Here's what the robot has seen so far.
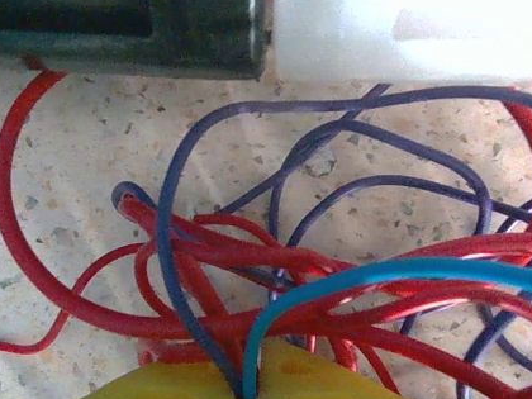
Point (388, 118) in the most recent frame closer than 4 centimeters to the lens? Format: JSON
{"estimate": false}

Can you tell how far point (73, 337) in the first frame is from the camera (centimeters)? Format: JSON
{"estimate_cm": 10.4}

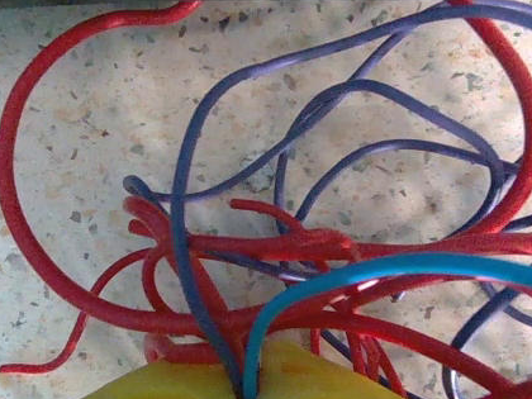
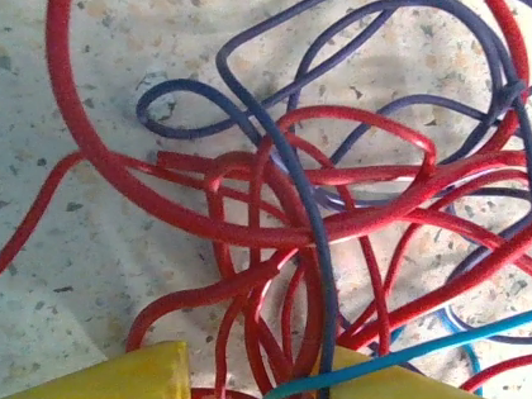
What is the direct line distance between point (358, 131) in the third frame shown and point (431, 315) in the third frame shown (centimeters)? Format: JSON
{"estimate_cm": 5.1}

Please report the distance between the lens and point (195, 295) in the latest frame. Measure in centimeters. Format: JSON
{"estimate_cm": 8.8}

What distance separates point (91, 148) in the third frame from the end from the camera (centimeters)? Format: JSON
{"estimate_cm": 10.3}

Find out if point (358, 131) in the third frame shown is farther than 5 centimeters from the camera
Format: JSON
{"estimate": true}

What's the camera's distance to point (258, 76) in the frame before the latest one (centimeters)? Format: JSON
{"estimate_cm": 10.2}

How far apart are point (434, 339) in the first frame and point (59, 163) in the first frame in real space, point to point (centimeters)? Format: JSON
{"estimate_cm": 8.5}

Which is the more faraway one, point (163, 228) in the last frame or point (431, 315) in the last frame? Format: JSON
{"estimate": "point (431, 315) in the last frame"}

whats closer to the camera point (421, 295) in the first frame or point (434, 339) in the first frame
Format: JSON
{"estimate": "point (421, 295) in the first frame"}

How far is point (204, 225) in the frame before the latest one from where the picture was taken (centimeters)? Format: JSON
{"estimate_cm": 10.3}

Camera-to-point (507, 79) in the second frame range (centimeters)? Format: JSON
{"estimate_cm": 10.0}

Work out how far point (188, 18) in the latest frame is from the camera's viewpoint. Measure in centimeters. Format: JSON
{"estimate_cm": 8.9}

